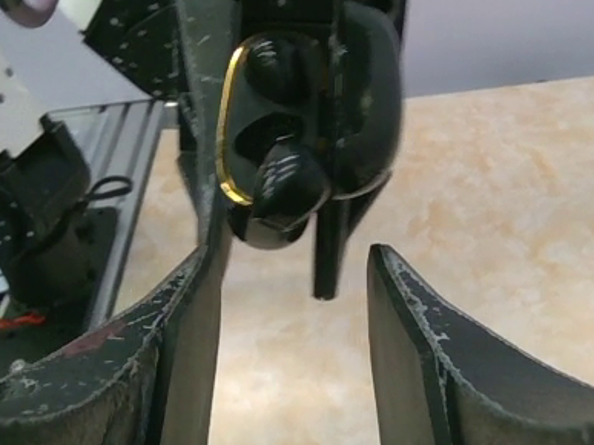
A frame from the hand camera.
The camera sees point (x=350, y=100) at a depth of 13.9 centimeters.
Comparing how far point (x=207, y=273) and point (x=468, y=118) are from the camera, the nearer is point (x=207, y=273).
Of point (x=11, y=168) and point (x=416, y=390), the more distant from the viewpoint is point (x=11, y=168).
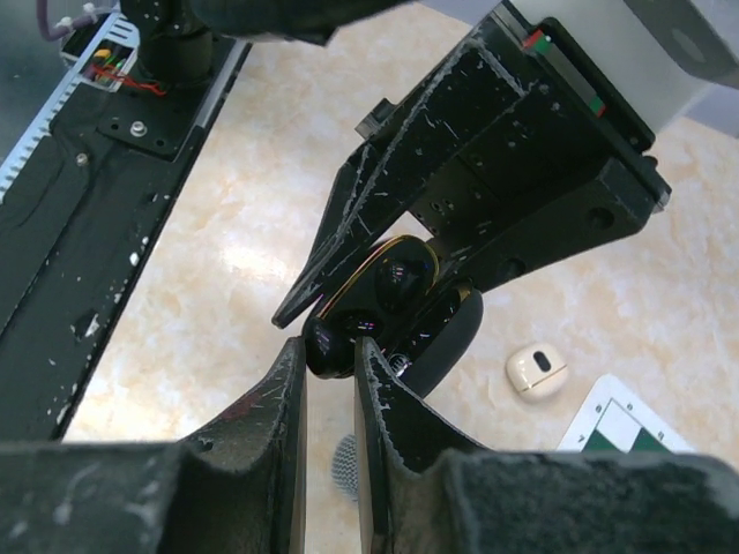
The camera sees point (x=81, y=162) at a depth of 40.3 centimeters.
Comparing how far point (x=260, y=435) and point (x=288, y=267) are from the camera, the nearer is point (x=260, y=435).
Of point (x=40, y=383) and point (x=529, y=421), the more distant from the viewpoint is point (x=529, y=421).
